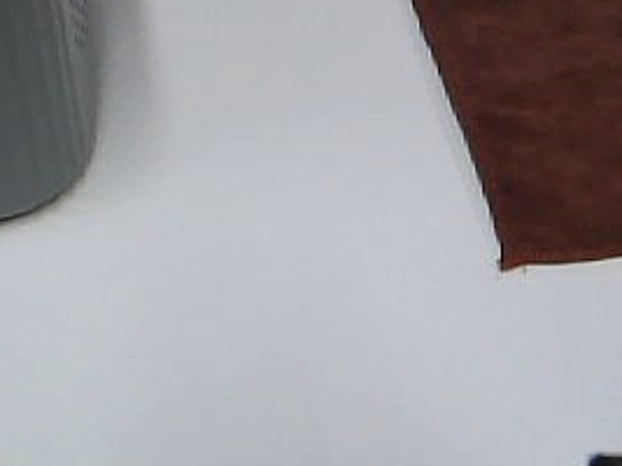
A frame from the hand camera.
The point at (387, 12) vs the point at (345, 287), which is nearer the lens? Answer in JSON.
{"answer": "point at (345, 287)"}

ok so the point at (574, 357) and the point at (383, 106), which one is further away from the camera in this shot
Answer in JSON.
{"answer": "point at (383, 106)"}

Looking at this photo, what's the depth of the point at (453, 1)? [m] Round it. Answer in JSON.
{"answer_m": 0.57}

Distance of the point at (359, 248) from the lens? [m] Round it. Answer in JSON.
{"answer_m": 0.47}

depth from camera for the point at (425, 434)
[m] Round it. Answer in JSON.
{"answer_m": 0.41}

